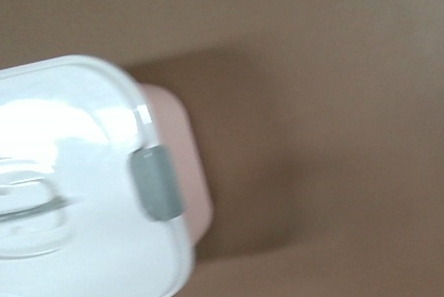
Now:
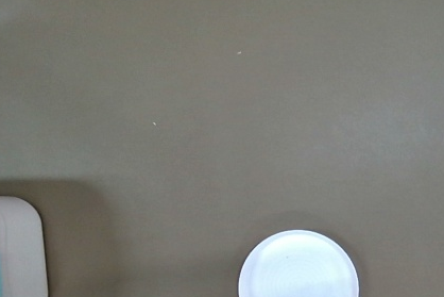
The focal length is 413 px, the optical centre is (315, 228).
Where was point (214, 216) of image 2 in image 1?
[416, 64]
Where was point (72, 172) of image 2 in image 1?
[212, 37]
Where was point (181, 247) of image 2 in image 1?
[372, 117]
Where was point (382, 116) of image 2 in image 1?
out of view
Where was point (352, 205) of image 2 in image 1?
out of view
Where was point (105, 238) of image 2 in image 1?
[269, 122]
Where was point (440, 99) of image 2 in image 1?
out of view
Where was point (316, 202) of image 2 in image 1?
out of view
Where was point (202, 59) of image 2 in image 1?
out of view
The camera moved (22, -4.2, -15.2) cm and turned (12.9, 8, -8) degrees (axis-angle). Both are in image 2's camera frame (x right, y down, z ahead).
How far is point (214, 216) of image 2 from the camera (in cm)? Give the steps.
Match in image 1: (416, 64)
Lens distortion: small
Without the rotation = (416, 64) rotated by (-12.9, -8, 8) degrees = (366, 177)
Shift in x = 366 - 214 = 152 px
Pixels from centre = 366 - 315 = 51 px
Depth = (focal length * move right - pixels from centre * move ahead) / shift = (413 * 22 - 51 * (-15.2)) / 152 = (9086 - (-775.2)) / 152 = 9861.2 / 152 = 64.9 cm
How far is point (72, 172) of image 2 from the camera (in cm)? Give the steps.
Match in image 1: (212, 37)
Lens distortion: small
Without the rotation = (212, 37) rotated by (-12.9, -8, 8) degrees = (180, 120)
Shift in x = 180 - 72 = 108 px
Pixels from centre = 180 - 315 = -135 px
Depth = (focal length * move right - pixels from centre * move ahead) / shift = (413 * 22 - (-135) * (-15.2)) / 108 = (9086 - 2052) / 108 = 7034 / 108 = 65.1 cm
